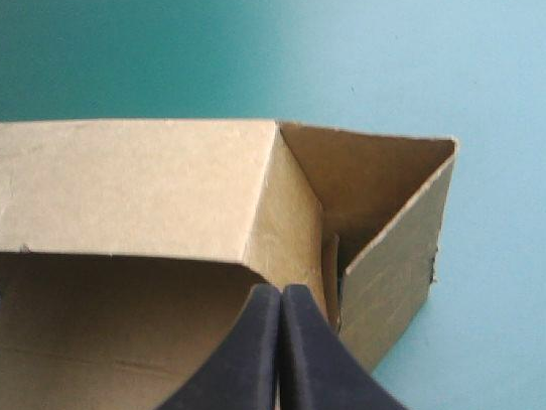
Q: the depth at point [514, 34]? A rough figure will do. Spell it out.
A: fifty-three centimetres
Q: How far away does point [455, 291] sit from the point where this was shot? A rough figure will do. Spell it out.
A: forty-one centimetres
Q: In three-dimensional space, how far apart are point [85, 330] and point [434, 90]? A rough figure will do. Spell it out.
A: forty centimetres
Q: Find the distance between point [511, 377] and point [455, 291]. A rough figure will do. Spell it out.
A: seven centimetres
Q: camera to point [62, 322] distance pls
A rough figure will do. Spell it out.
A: forty-one centimetres
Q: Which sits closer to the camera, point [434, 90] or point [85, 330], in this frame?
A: point [85, 330]
